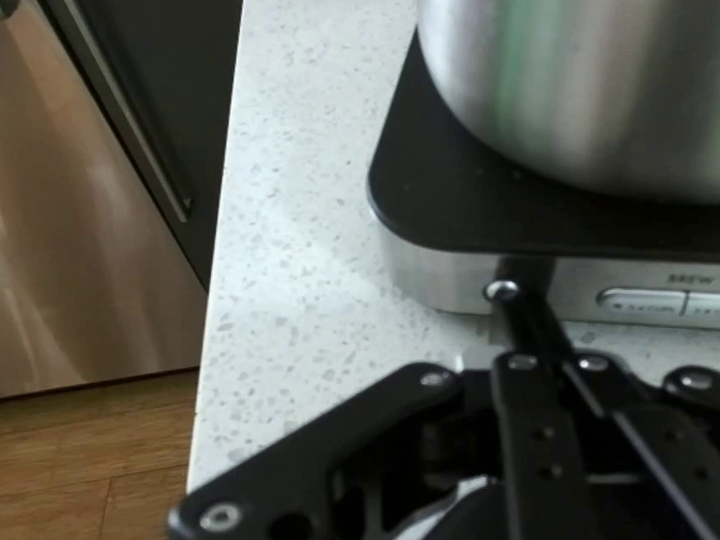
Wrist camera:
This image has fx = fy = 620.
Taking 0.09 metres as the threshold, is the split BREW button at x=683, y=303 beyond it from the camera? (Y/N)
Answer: Y
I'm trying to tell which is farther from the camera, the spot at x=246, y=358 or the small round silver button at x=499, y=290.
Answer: spot at x=246, y=358
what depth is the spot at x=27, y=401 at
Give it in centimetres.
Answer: 132.5
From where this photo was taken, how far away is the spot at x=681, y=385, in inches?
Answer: 4.5
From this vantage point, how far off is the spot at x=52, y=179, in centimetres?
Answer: 88.5
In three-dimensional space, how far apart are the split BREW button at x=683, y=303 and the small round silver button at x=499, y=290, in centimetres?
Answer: 4.7
